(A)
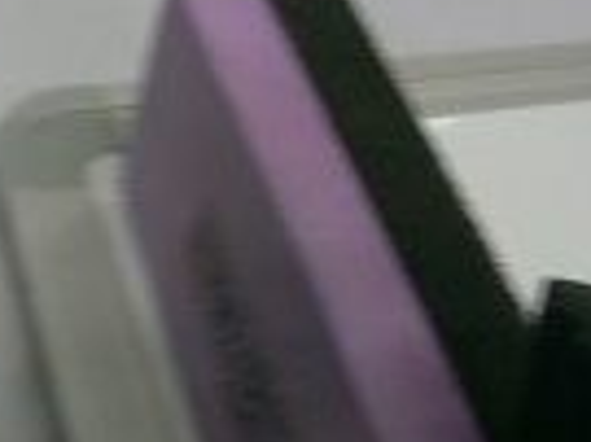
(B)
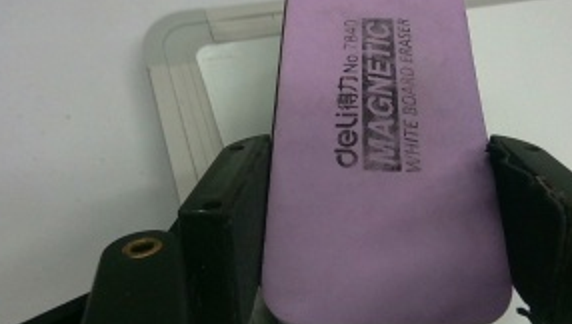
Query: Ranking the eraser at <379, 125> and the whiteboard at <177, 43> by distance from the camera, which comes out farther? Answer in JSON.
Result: {"value": "whiteboard"}
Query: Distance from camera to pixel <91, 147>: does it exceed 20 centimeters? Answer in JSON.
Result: {"value": false}
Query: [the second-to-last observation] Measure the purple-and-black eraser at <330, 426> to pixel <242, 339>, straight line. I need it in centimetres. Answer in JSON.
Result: {"value_cm": 2.3}
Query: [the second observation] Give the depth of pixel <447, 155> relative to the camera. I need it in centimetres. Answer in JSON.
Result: {"value_cm": 8.6}
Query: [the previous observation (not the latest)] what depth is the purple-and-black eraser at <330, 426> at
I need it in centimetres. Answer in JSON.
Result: {"value_cm": 11.2}
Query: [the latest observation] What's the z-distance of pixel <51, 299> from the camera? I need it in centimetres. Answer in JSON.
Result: {"value_cm": 12.8}
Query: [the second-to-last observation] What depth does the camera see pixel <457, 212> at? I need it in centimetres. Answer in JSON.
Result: {"value_cm": 12.7}
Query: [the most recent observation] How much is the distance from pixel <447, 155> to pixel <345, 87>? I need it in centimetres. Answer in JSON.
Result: {"value_cm": 2.6}
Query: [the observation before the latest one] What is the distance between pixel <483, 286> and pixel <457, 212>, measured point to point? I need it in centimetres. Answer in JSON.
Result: {"value_cm": 1.9}
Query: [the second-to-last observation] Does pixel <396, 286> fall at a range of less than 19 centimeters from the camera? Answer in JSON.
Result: {"value": true}
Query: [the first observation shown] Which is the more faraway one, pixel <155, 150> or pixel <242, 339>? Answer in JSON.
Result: {"value": "pixel <155, 150>"}
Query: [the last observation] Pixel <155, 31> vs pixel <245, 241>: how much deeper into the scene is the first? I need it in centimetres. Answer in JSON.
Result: {"value_cm": 8.7}
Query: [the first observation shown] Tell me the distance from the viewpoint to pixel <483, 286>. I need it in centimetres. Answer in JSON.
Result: {"value_cm": 10.9}
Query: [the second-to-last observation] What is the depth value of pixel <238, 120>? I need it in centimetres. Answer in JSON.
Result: {"value_cm": 12.8}
